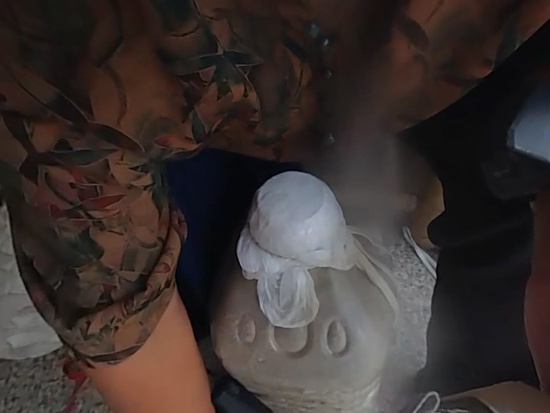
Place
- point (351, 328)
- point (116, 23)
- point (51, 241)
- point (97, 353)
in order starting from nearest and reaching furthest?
point (116, 23), point (51, 241), point (97, 353), point (351, 328)

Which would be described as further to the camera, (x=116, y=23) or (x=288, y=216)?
(x=288, y=216)

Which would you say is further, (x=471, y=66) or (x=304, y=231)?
(x=304, y=231)

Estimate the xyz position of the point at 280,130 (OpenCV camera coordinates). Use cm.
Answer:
(0.5, -5.9, 29.1)

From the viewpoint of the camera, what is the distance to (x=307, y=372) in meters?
0.319

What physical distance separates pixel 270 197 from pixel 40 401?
593 millimetres

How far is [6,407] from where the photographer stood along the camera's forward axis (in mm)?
633

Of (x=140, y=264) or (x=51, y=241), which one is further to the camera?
(x=140, y=264)

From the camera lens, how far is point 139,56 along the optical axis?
203 mm

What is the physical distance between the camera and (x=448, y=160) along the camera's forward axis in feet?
1.184

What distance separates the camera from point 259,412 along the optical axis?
1.202 feet

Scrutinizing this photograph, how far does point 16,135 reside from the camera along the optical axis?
19.7 cm

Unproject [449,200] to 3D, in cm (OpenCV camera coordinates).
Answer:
(17.7, -0.7, 36.9)

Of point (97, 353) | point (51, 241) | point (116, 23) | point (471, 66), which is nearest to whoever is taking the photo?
point (116, 23)

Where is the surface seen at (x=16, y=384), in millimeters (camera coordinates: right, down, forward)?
(-423, 292, 655)

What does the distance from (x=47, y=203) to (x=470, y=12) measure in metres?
0.257

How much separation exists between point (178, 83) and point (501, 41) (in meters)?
0.177

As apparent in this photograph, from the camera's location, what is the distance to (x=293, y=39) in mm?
237

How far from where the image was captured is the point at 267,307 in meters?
0.311

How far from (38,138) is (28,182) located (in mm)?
34

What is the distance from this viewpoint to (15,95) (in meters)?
0.173

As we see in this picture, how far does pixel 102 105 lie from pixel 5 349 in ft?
2.013

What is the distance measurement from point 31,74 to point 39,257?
0.428 ft
